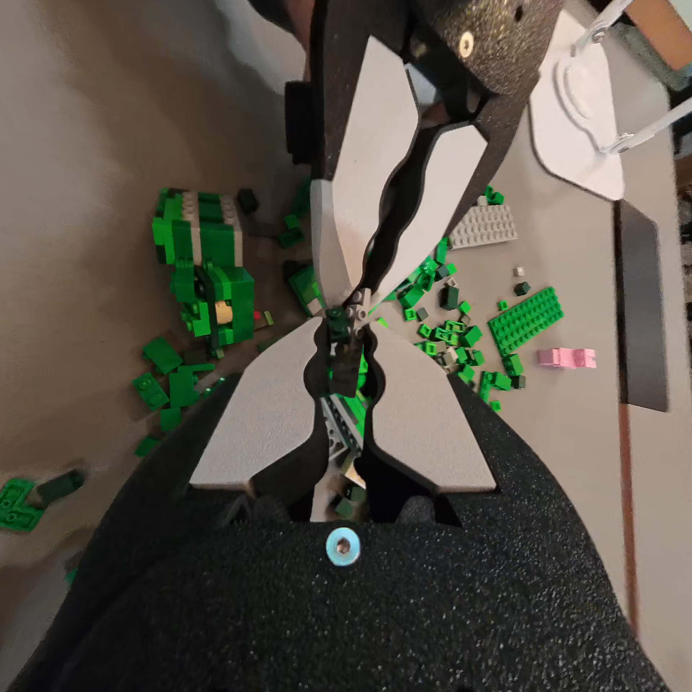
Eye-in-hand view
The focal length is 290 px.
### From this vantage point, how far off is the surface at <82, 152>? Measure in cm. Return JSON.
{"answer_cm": 13.9}

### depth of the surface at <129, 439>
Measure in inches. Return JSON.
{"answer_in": 5.2}

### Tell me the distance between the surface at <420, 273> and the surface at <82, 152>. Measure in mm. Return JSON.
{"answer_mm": 196}

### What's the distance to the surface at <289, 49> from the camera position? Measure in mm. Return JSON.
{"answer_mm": 193}

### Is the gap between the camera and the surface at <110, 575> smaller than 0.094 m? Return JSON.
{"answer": true}

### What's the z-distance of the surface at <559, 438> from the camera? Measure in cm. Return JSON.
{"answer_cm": 26.1}

